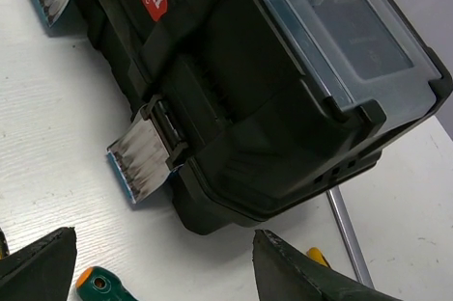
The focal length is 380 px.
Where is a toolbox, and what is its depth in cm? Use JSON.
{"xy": [272, 72], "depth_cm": 24.0}
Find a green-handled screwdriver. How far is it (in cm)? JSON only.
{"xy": [100, 289], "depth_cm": 30.3}
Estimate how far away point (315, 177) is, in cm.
29.5
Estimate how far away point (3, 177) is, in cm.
33.9
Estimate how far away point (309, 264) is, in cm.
10.1
